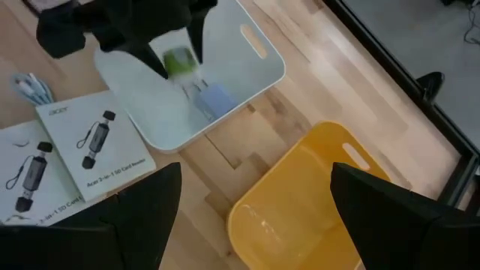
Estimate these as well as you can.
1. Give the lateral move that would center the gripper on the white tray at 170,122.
left 105mm
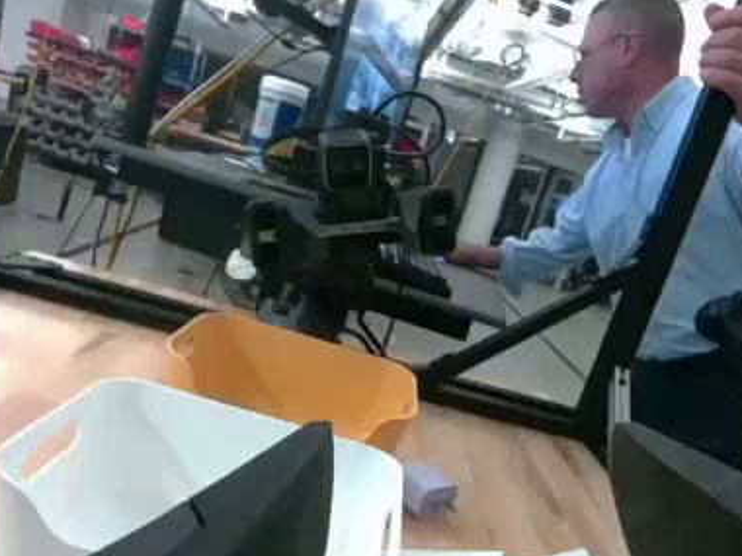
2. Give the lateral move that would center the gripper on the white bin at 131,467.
left 195mm
